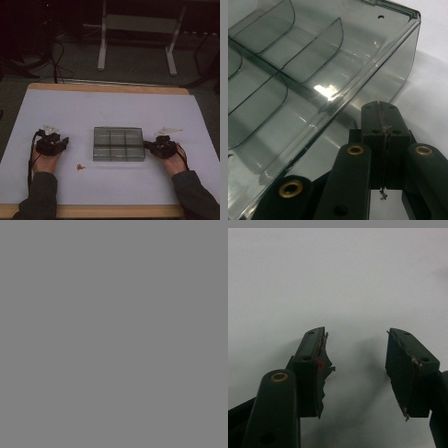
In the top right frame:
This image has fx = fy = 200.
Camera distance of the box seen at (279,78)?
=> Roughly 5.2 inches.
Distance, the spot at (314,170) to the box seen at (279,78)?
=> Roughly 2.4 inches.
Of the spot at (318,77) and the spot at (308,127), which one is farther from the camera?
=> The spot at (318,77).
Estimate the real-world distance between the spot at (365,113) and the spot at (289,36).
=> Roughly 5.0 inches.
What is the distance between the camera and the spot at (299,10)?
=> Roughly 7.0 inches.
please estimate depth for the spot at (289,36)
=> Roughly 7.3 inches.
